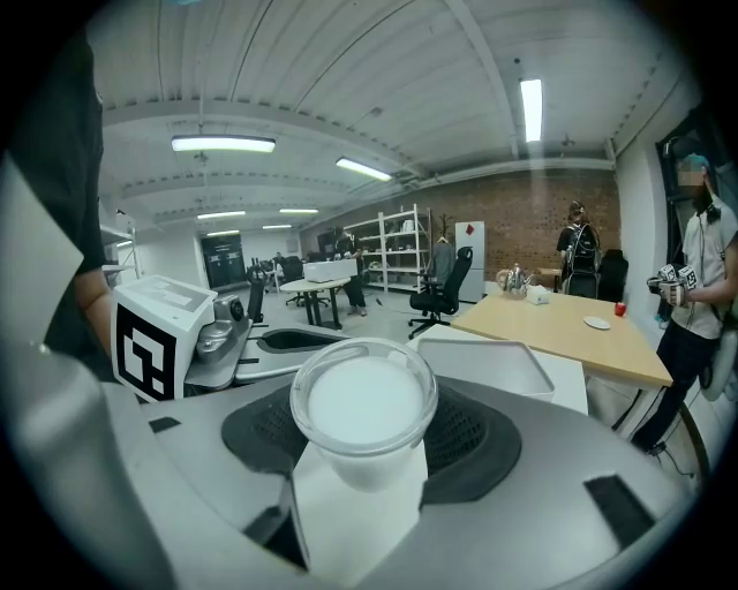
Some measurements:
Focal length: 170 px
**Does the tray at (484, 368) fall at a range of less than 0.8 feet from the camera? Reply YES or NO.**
NO

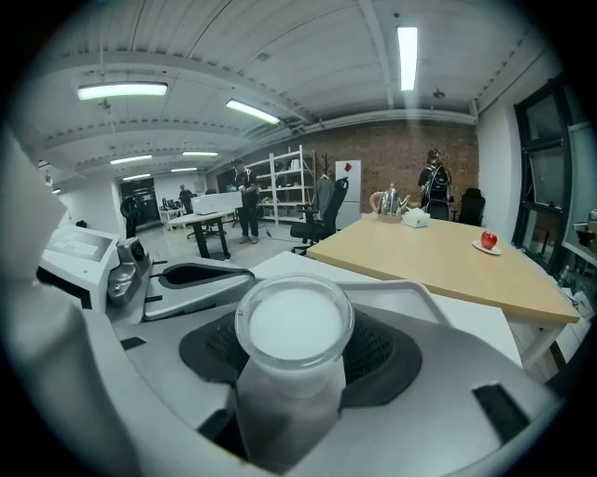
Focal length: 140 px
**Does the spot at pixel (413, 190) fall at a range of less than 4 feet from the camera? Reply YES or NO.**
NO

